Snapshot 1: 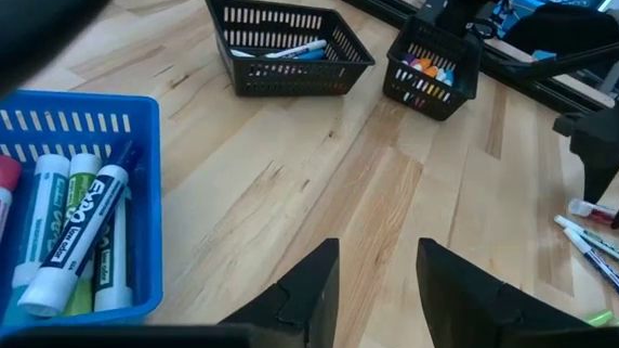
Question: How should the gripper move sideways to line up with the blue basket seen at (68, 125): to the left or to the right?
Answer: left

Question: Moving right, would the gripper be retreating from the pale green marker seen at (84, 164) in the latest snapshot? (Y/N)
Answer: Y

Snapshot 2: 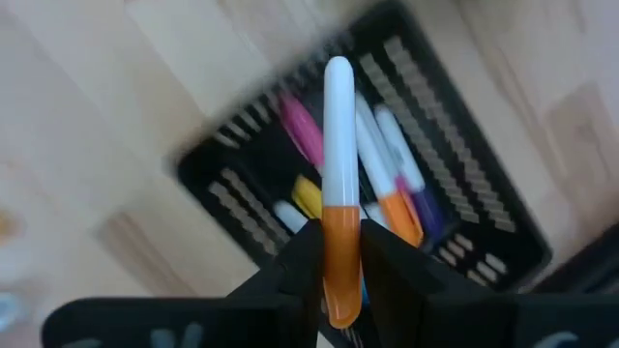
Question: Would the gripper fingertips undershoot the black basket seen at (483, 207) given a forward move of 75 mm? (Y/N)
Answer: N

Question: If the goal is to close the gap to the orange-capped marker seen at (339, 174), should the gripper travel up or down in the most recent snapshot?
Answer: up

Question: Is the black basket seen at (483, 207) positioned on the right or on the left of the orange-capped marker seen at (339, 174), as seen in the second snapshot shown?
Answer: right

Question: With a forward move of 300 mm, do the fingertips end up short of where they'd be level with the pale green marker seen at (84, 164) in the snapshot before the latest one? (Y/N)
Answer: N

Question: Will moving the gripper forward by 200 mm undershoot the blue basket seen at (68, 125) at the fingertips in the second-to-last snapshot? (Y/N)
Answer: N

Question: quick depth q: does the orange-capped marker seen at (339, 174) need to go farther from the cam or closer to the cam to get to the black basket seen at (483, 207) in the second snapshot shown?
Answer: farther

